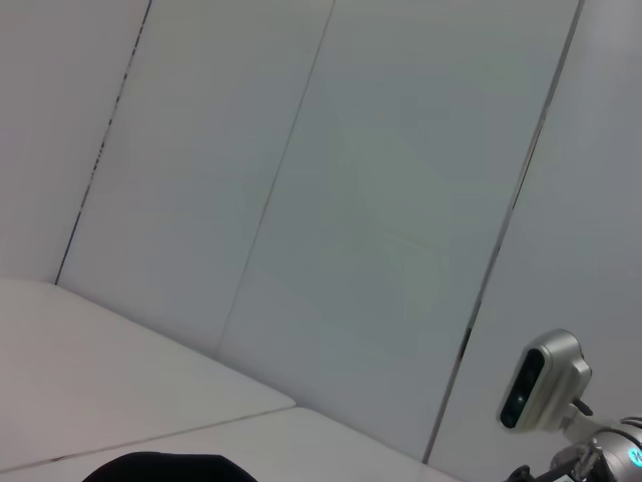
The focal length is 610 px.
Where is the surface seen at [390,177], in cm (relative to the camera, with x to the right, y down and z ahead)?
(11.7, -10.3, 92.5)

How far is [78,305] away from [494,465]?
71.5cm

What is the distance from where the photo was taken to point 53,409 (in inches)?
24.04

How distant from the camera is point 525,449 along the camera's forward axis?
2.666 feet

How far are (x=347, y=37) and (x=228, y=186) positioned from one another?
1.025ft

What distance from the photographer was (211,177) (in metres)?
1.06

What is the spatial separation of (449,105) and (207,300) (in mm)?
505

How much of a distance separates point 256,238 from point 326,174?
0.16 metres

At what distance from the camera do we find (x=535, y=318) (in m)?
0.82

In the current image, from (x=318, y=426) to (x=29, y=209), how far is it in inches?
24.78

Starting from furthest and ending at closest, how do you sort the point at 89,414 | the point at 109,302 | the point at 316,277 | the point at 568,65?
the point at 109,302 > the point at 316,277 > the point at 568,65 > the point at 89,414

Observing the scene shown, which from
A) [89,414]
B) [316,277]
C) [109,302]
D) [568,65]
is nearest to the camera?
[89,414]

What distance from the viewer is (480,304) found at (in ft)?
2.80

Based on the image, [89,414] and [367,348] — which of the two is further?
[367,348]

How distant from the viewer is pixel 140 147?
3.710ft

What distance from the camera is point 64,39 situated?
103.9 centimetres

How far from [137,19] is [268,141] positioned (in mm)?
378

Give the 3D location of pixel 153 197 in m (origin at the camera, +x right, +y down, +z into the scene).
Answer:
(-0.289, -0.087, 1.108)

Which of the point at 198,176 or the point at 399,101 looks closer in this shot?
the point at 399,101

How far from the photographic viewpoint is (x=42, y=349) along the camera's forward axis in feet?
2.54

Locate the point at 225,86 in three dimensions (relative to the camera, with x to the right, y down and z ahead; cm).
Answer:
(-15.4, -27.6, 106.8)

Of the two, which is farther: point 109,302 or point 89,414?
point 109,302

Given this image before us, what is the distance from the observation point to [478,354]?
848mm
